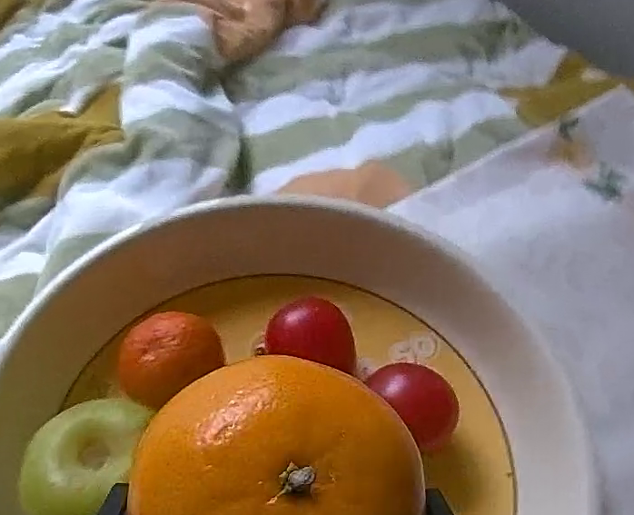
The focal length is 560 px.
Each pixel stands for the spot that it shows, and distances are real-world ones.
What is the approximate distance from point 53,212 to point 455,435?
0.420 metres

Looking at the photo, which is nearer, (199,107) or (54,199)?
(54,199)

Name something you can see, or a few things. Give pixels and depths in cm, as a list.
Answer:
- pale floral tablecloth [629,234]: 26.2 cm
- small mandarin [169,358]: 16.4 cm
- green apple [78,456]: 12.6 cm

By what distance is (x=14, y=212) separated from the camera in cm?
48.7

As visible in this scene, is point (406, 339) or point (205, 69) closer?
point (406, 339)

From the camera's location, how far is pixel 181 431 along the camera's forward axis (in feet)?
0.291

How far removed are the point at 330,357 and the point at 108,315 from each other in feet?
0.269

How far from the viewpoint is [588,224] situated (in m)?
0.263

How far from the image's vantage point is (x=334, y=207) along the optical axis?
0.208 metres

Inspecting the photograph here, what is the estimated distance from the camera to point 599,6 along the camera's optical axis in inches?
30.92

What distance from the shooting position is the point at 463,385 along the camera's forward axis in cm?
19.4

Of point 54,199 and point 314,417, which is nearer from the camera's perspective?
point 314,417

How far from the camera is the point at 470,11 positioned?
74.0 cm

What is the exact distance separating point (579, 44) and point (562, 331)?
837 mm

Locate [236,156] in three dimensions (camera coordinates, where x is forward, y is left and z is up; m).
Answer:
(0.522, 0.074, 0.097)

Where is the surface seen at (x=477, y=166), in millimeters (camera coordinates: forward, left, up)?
(301, -88, 52)

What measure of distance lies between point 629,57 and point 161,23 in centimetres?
70.6

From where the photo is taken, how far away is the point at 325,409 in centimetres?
9.0
